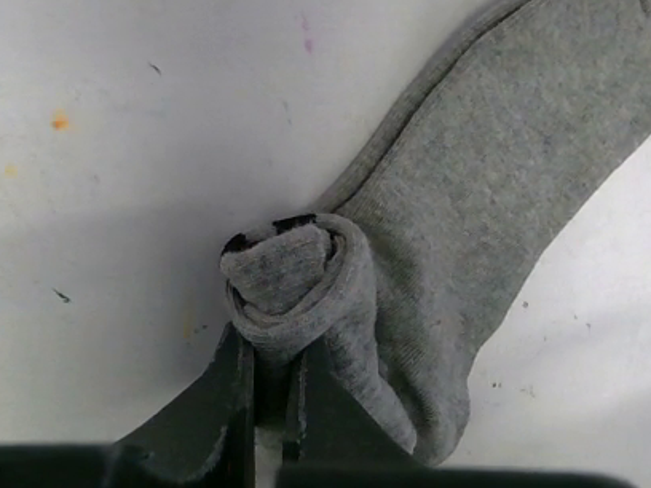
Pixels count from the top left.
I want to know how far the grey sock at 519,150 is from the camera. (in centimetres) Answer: About 18.5 cm
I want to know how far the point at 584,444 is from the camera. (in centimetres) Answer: About 26.9 cm
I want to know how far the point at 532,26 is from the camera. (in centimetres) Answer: About 17.1 cm
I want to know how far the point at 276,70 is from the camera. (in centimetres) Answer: About 14.4 cm
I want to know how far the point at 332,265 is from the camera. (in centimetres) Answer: About 14.5 cm
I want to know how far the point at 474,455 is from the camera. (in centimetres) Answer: About 23.3 cm
